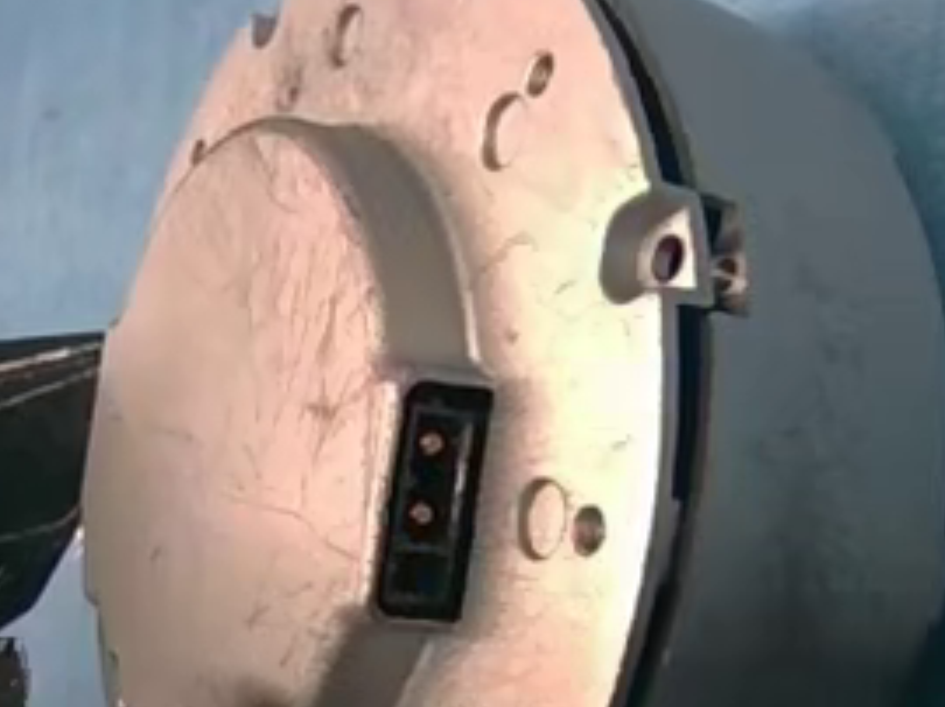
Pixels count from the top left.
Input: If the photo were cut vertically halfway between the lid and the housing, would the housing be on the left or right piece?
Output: Right.
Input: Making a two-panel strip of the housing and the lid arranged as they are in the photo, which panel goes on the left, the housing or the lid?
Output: The lid.
